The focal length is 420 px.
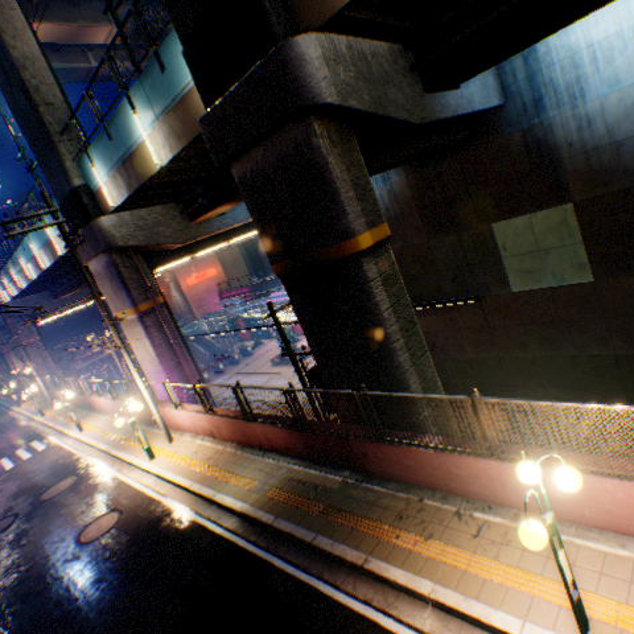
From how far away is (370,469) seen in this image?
9.69 metres

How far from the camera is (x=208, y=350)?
54.1m

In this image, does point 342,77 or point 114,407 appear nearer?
point 342,77

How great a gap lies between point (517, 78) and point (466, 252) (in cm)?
674

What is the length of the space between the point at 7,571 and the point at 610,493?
614 inches

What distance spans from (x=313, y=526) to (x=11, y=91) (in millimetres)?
21866

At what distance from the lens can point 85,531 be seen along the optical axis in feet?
43.5

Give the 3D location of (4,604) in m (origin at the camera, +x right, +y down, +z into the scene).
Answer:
(-7.91, 7.27, 11.38)

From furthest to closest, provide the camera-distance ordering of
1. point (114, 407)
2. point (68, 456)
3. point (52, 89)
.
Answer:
point (114, 407) → point (68, 456) → point (52, 89)

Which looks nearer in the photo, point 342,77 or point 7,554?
point 342,77

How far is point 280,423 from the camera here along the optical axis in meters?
11.5

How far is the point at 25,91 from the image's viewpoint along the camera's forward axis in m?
17.8

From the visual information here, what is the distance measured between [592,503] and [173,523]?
392 inches

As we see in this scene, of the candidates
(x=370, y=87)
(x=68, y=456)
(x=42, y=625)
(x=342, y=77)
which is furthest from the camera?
(x=68, y=456)

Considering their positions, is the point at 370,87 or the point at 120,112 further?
the point at 120,112

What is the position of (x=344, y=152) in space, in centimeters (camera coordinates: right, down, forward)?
(62, -371, 933)

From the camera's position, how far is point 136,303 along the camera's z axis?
64.8ft

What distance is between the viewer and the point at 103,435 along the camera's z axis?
827 inches

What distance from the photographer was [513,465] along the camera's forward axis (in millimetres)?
6928

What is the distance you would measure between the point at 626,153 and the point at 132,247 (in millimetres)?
19532

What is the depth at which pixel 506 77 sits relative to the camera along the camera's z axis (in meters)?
14.0

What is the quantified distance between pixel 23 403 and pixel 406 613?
44.5m

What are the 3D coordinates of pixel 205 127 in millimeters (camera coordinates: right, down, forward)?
(-2868, -4894, 10752)
